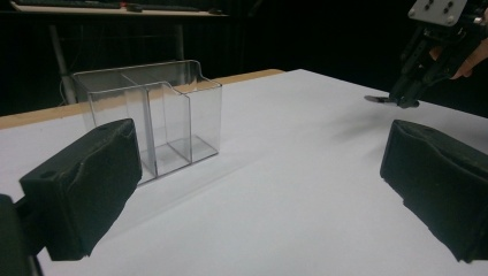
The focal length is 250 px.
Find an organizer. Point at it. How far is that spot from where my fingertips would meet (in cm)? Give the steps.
Where the fingertips would meet: at (255, 127), depth ≈ 10.8 cm
Organizer: at (161, 94), depth ≈ 22.0 cm
Ahead = object depth - fingertip depth = 22.0 - 10.8 = 11.2 cm
Right of the fingertips ≈ -7.7 cm
Down from the fingertips ≈ -3.4 cm
Distance = sqrt(ahead^2 + right^2 + down^2) = sqrt(11.2^2 + (-7.7)^2 + (-3.4)^2) = 14.0 cm
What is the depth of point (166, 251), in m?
0.185
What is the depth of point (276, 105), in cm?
47.3
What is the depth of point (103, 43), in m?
1.738
